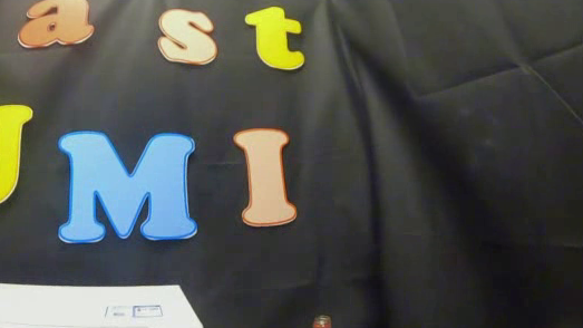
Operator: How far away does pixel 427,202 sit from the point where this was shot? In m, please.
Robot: 0.83 metres
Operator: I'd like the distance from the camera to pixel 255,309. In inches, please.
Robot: 33 inches
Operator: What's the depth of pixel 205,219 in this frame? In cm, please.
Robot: 85 centimetres
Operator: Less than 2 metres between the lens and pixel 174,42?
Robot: yes
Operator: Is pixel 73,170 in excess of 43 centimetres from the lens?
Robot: yes
